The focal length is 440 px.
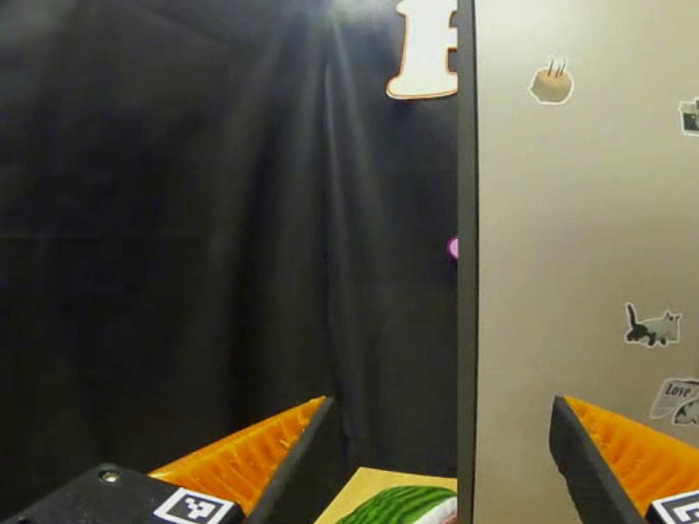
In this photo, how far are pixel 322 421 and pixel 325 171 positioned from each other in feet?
2.973

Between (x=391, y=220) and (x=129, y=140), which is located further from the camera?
(x=391, y=220)

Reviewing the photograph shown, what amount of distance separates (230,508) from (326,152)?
38.39 inches

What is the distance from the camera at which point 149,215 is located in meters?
0.573

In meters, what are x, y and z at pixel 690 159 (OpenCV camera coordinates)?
(0.270, -0.088, 0.260)

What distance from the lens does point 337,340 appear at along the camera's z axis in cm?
104.0

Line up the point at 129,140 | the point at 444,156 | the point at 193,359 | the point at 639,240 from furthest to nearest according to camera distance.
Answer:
the point at 444,156 > the point at 193,359 > the point at 129,140 > the point at 639,240

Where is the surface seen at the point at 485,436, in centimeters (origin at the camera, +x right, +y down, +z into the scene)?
(11.5, 18.7, 36.0)

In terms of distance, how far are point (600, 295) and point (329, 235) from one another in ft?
2.488

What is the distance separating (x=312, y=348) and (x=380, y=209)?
0.391m

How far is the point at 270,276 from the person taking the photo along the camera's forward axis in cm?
86.7

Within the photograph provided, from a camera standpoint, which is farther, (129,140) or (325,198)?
(325,198)

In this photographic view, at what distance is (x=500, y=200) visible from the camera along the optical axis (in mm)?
326

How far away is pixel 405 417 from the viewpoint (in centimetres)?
101.8

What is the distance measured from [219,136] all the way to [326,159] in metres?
0.350

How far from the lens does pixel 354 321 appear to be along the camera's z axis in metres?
1.020

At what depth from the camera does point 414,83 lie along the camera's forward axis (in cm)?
89.4

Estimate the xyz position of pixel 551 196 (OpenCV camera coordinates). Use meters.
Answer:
(0.158, -0.057, 0.310)

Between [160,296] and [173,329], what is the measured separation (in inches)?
2.37

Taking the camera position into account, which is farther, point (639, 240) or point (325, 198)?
point (325, 198)

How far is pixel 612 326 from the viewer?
0.305m

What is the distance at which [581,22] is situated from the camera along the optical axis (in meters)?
0.278

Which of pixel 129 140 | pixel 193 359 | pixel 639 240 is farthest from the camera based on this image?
pixel 193 359
